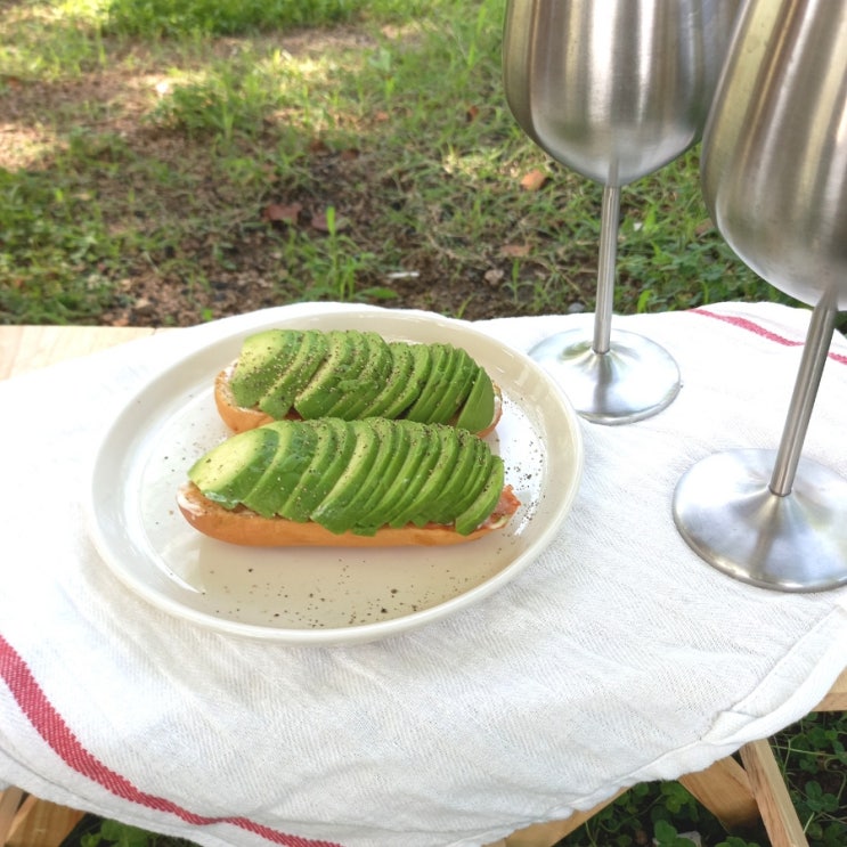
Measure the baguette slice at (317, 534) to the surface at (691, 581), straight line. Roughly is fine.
6 inches

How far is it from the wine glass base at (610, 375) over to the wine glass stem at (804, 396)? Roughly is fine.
5 inches

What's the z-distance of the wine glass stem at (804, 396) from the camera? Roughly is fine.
21 inches

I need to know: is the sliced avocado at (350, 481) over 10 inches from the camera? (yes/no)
Yes

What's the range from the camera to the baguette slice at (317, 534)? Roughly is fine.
22 inches

